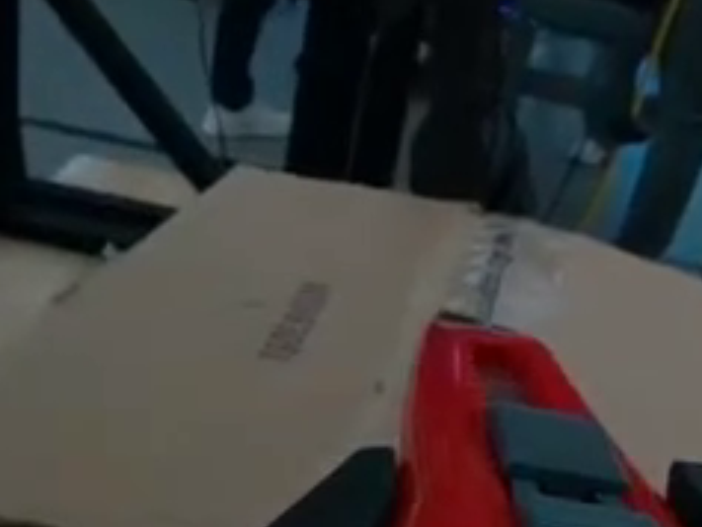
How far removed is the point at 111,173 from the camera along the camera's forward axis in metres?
0.879

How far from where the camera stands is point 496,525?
0.083 m

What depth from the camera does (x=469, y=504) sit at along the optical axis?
86mm

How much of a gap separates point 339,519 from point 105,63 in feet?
2.163

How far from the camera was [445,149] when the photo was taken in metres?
0.664

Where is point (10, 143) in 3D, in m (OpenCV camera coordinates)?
(-0.246, -0.086, 0.738)

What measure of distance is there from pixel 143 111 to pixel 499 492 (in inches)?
25.68

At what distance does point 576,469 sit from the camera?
0.092m

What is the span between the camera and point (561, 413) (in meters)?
0.107

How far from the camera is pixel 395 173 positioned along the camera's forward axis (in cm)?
119.3

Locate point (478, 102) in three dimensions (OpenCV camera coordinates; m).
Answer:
(0.084, -0.104, 0.632)

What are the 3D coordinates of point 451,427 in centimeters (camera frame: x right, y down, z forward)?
(1.1, 1.8, 10.4)

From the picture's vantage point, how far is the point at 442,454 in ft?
0.319

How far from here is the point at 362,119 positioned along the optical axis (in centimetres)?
110.8
